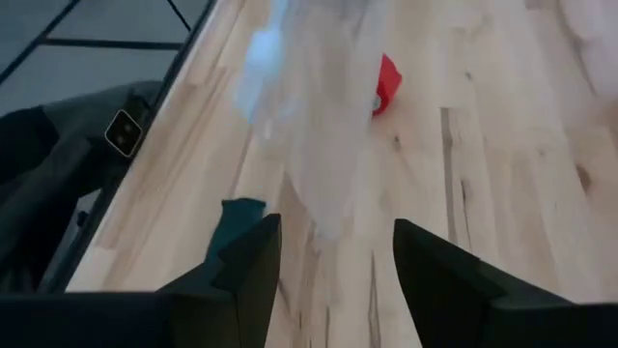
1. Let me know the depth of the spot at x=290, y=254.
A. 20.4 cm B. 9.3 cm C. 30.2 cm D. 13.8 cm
C.
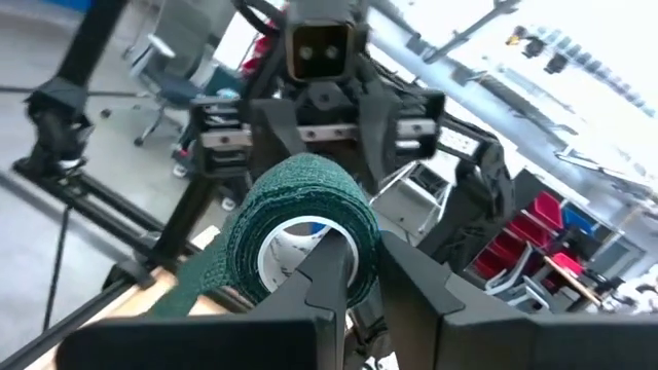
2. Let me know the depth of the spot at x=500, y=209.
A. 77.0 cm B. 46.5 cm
B.
